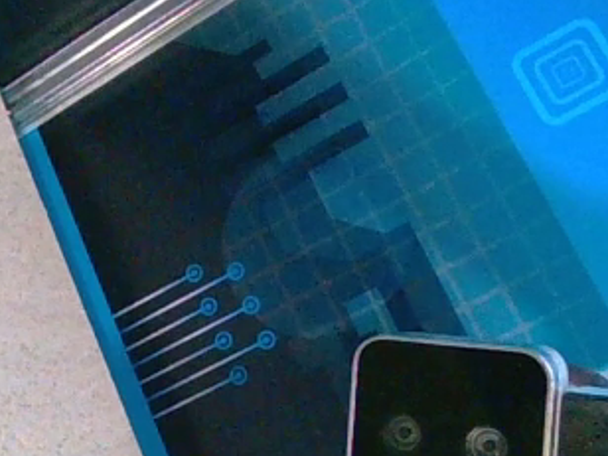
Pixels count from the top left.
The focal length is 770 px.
**Question:** Answer this for the image: the surface at column 502, row 370 closer to the camera than the surface at column 496, row 107? Write 1 for yes and 0 for no.
**Answer:** 1

**Question:** Along the viewing direction, how far away is the surface at column 162, row 231?
**Answer:** approx. 77.3 cm

**Question:** depth check: the surface at column 437, row 251 vs the surface at column 607, row 413, which is farther
**Answer:** the surface at column 437, row 251

